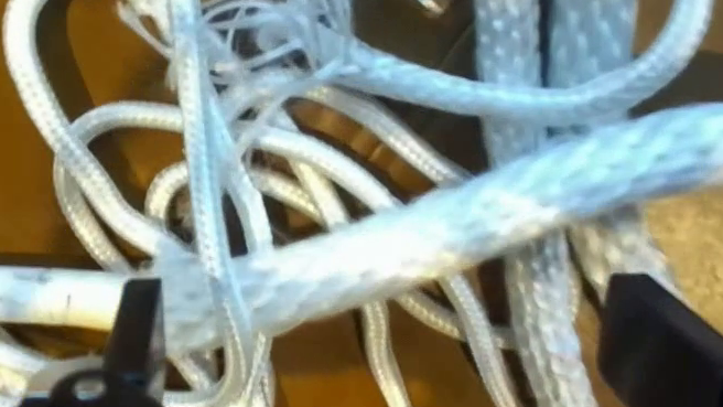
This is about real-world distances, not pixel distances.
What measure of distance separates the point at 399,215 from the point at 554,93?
41mm

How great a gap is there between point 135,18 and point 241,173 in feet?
0.136

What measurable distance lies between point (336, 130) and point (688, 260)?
0.086m

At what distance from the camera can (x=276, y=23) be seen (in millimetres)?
170

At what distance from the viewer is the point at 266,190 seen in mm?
183

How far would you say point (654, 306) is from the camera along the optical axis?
0.147 meters

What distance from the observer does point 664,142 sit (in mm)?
168

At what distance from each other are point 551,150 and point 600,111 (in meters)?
0.013

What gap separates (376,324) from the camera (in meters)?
0.194

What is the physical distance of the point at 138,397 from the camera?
107 mm

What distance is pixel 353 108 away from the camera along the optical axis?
181 millimetres

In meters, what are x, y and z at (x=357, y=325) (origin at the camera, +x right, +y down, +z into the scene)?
(-0.001, 0.030, 0.197)

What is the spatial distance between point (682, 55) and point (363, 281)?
7.8cm

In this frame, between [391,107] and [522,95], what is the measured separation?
28 mm

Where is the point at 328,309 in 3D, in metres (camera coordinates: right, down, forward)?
(-0.007, 0.023, 0.172)

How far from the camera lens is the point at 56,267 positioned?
0.617 feet

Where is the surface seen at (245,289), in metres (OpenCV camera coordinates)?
(-0.025, 0.018, 0.169)

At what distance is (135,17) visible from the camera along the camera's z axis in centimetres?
17.3
